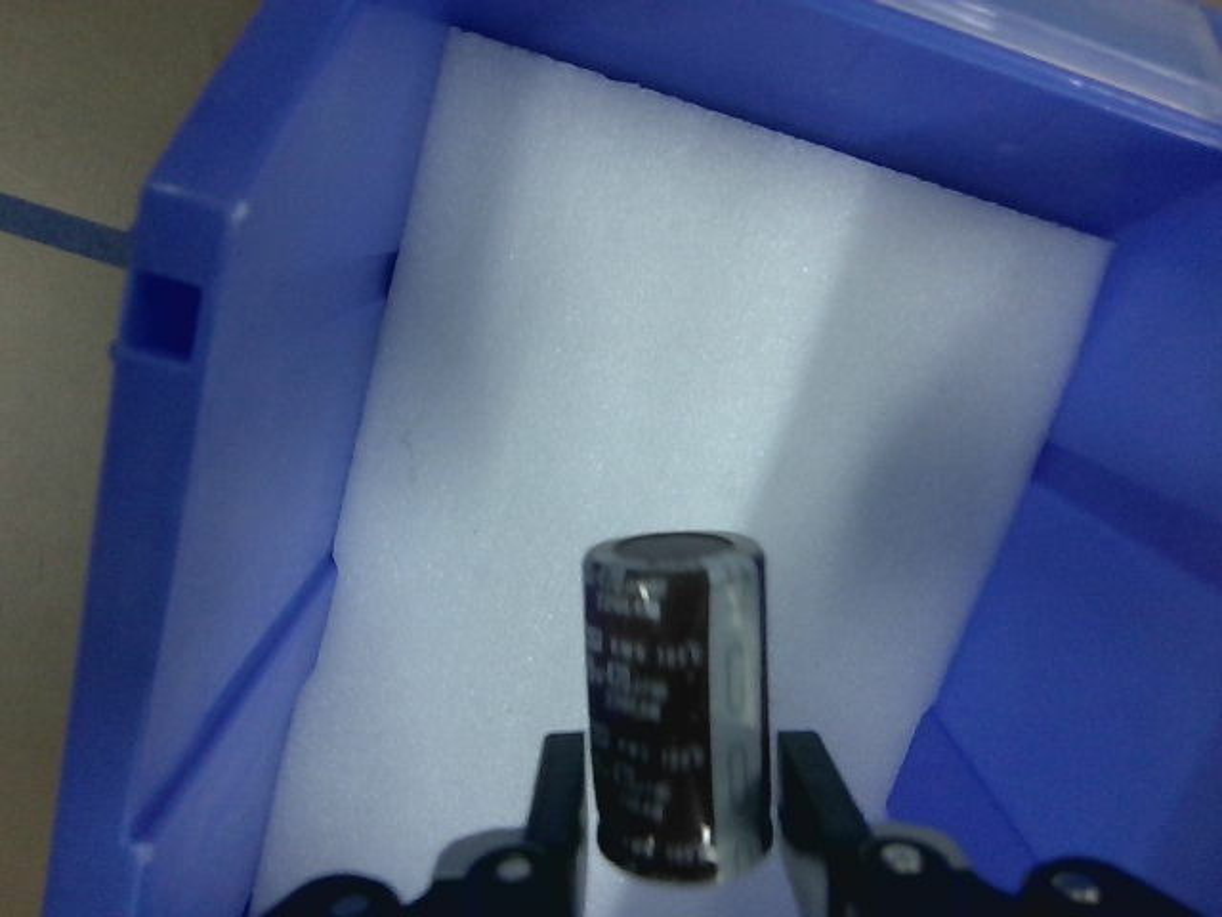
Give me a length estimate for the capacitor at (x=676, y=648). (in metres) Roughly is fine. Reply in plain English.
Based on the photo, the length of the capacitor at (x=676, y=648) is estimated at 0.05 m.
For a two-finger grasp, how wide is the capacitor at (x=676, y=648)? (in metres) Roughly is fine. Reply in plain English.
A gripper closing on the capacitor at (x=676, y=648) needs an opening of about 0.03 m.
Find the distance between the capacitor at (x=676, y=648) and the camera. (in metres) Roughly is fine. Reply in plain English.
The distance between the lens and the capacitor at (x=676, y=648) is 0.14 m.
